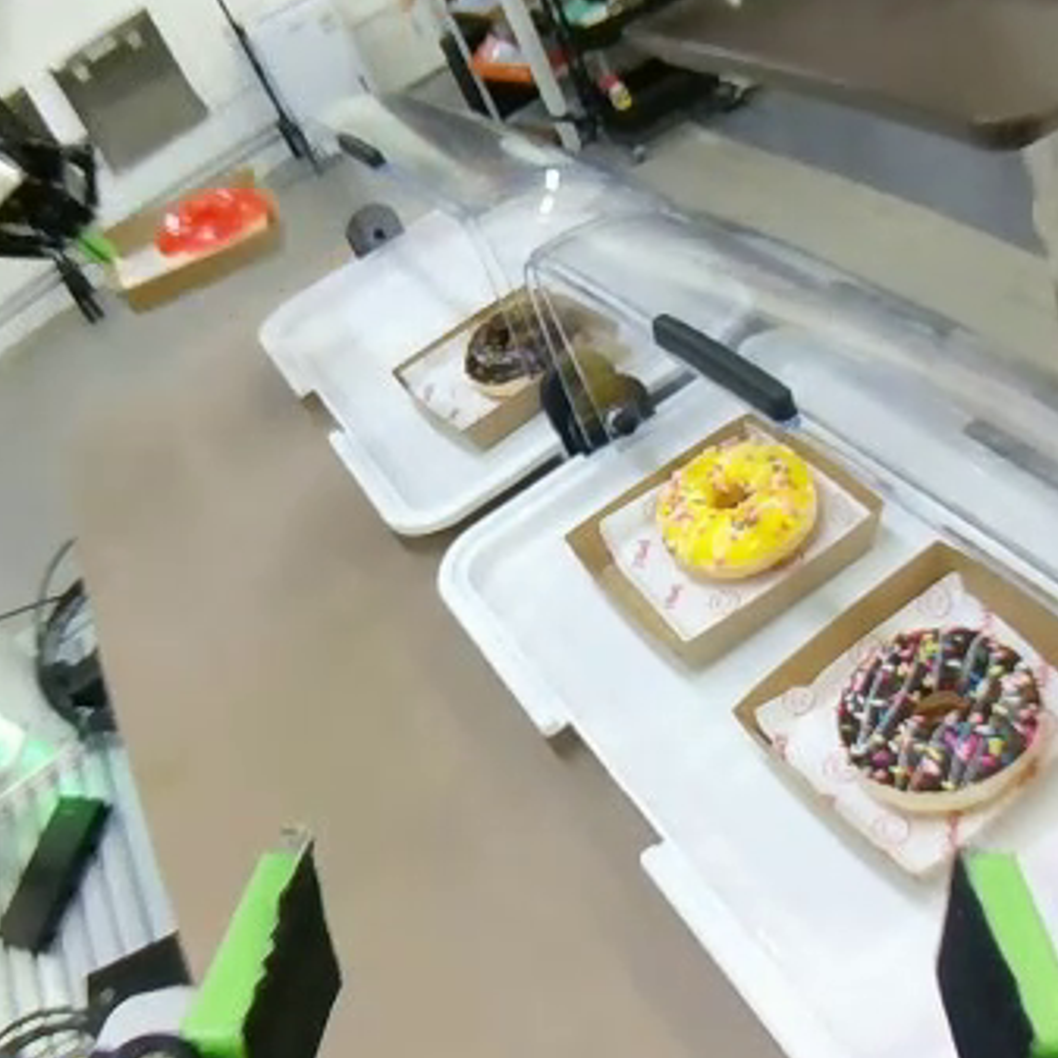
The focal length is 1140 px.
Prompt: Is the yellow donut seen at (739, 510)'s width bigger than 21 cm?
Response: no

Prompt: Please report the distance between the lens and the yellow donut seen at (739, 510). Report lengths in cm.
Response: 63.4 cm

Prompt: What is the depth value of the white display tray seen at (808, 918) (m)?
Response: 0.478 m

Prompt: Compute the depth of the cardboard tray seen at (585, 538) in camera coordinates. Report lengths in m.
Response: 0.672 m

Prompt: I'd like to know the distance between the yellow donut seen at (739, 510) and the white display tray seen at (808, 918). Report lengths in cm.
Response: 24.3 cm

